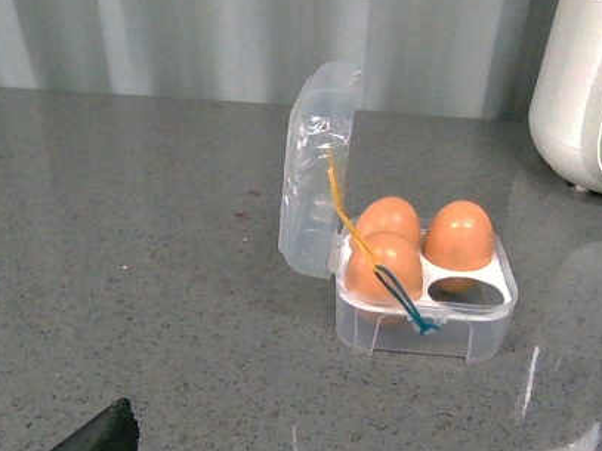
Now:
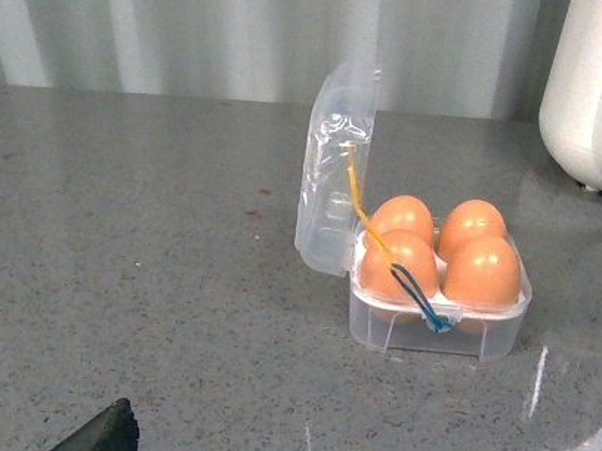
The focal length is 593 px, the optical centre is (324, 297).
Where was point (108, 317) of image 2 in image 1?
[93, 320]
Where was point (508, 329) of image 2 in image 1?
[494, 330]
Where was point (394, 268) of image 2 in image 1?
[377, 270]
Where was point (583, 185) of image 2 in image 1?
[573, 185]
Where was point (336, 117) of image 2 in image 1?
[315, 119]
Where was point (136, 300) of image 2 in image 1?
[122, 304]
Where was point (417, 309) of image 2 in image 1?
[403, 311]
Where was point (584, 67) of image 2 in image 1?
[573, 67]
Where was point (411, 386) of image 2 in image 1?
[398, 389]
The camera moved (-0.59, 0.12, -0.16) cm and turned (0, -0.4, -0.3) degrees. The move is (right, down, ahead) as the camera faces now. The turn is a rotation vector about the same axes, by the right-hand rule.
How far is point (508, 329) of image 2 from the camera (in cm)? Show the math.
In image 1: (494, 330)
Lens distortion: small
Corrected for the turn = (494, 330) rotated by (0, 0.4, 0.3) degrees = (498, 331)
Parallax in x = 498 - 508 = -10 px
Pixels from centre = 498 - 324 = 174 px
Depth = (focal length * move right - pixels from centre * move ahead) / parallax = (593 * (-0.59) - 174 * (-0.16)) / (-10) = (-349.87 - (-27.84)) / (-10) = -322.03 / (-10) = 32.2 cm
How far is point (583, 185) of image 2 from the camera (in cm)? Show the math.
In image 1: (573, 185)
Lens distortion: small
Corrected for the turn = (573, 185) rotated by (0, 0.4, 0.3) degrees = (578, 186)
Parallax in x = 578 - 583 = -5 px, too small to triangulate
Depth by eye ≈ 56.4 cm
